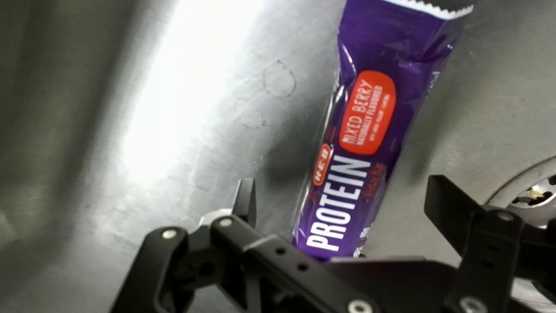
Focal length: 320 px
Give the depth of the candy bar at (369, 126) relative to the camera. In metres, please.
I'd estimate 0.137 metres.
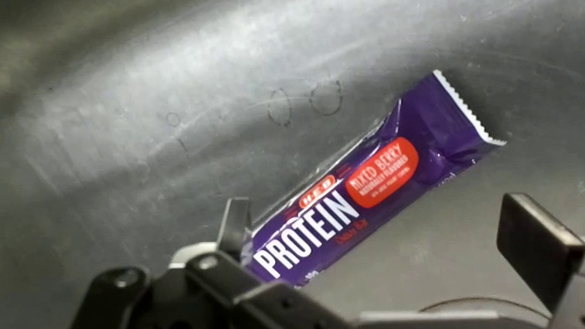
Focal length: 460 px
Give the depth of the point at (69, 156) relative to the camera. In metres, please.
I'd estimate 0.241 metres.
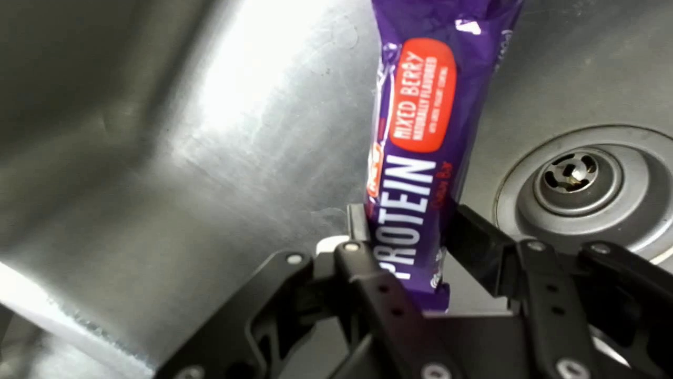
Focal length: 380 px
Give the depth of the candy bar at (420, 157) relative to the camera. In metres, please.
I'd estimate 0.132 metres.
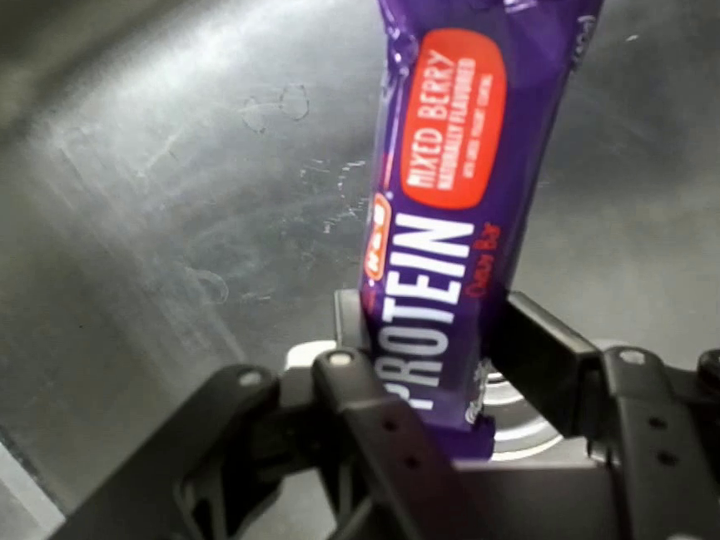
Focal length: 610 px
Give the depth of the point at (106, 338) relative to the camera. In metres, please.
I'd estimate 0.348 metres.
